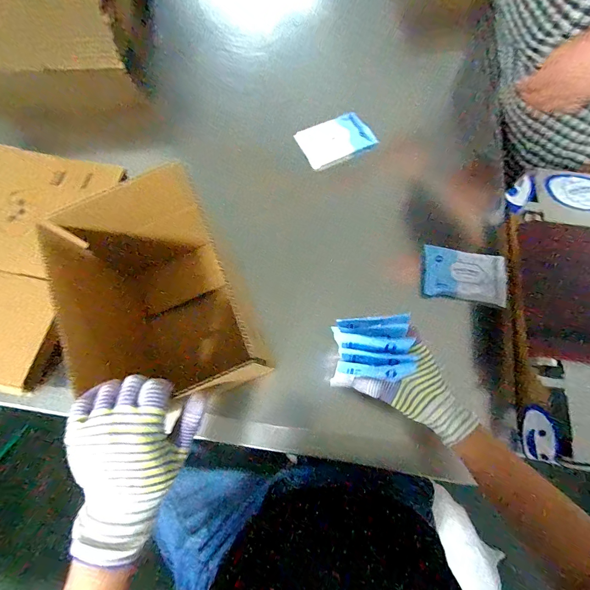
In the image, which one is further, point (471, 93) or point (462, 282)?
point (471, 93)

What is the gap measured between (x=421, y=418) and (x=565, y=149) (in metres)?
0.61

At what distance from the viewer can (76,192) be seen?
58.5 centimetres

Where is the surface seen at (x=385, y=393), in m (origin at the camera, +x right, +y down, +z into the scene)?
(0.112, 0.122, 0.409)

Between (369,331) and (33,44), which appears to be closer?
(369,331)

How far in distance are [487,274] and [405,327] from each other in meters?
0.27

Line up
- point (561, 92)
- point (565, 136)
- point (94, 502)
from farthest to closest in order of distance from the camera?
point (565, 136), point (561, 92), point (94, 502)

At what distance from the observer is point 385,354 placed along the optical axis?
1.239 ft

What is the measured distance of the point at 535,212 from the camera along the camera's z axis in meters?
0.52

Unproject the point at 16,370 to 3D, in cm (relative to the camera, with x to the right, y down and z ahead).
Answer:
(-43.8, 11.9, 52.1)

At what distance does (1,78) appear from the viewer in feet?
2.48

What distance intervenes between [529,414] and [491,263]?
0.791ft

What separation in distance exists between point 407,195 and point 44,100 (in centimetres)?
99.2

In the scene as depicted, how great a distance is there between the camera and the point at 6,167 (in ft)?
1.84

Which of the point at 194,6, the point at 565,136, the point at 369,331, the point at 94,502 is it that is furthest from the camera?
the point at 194,6

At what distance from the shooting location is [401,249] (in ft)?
3.35

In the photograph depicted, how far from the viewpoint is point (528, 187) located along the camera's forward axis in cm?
56.6

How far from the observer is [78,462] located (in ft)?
0.89

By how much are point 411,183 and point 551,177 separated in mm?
509

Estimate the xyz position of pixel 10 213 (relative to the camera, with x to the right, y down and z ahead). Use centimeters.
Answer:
(-47.1, -13.5, 54.8)

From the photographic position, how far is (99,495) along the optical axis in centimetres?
27.1

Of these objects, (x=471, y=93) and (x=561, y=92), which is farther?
(x=471, y=93)

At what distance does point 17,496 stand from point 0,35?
1710 mm
